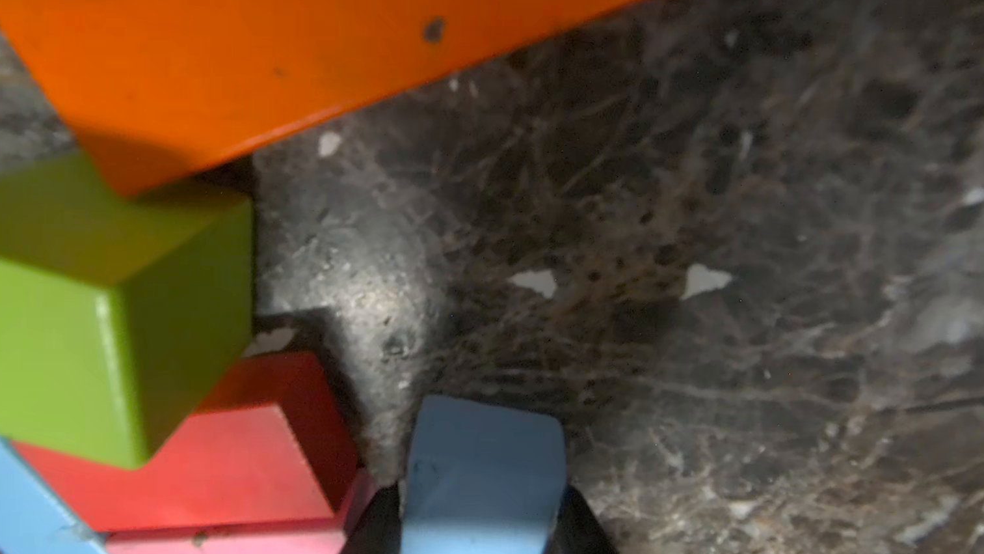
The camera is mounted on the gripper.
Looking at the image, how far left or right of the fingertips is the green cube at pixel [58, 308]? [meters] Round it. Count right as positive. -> -0.05
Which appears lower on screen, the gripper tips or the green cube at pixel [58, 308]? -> the gripper tips
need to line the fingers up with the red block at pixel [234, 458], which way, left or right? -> left
